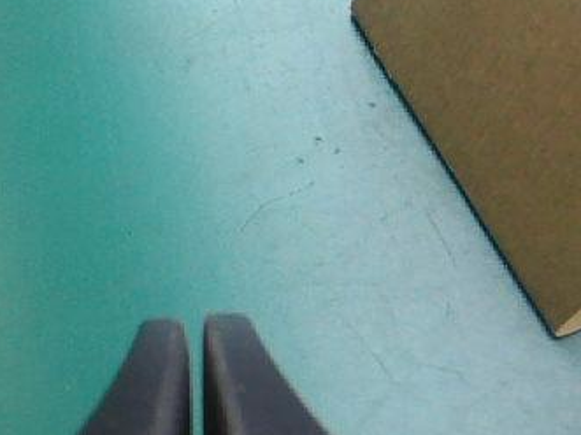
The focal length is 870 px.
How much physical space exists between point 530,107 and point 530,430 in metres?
0.117

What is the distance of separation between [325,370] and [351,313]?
26mm

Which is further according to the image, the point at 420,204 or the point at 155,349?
the point at 420,204

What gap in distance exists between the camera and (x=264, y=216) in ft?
1.255

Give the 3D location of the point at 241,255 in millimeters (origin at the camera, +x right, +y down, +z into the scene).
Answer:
(-21, 16, 374)

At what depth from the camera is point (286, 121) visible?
0.403m

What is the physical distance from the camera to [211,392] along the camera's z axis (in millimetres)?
98

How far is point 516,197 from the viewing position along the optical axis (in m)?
0.350

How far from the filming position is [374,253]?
14.61 inches

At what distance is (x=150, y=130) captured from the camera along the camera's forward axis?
40.7 cm

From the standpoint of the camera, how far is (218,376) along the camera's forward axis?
99 mm

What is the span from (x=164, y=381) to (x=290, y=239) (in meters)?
0.280

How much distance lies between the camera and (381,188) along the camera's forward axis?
385 mm

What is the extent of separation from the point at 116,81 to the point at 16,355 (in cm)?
14.3

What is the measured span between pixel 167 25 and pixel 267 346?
0.178 m

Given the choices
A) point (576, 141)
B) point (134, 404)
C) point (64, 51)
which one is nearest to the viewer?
point (134, 404)

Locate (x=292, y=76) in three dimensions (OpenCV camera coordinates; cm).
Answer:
(0.1, -6.8, 41.5)

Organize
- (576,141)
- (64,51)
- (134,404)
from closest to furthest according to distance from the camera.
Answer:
(134,404), (576,141), (64,51)

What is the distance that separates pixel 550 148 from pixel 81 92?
0.722 ft

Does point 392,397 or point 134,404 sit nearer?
point 134,404

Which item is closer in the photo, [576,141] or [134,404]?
[134,404]

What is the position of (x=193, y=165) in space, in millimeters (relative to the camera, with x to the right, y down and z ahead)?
(-44, -24, 396)

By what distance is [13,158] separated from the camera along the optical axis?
0.406m
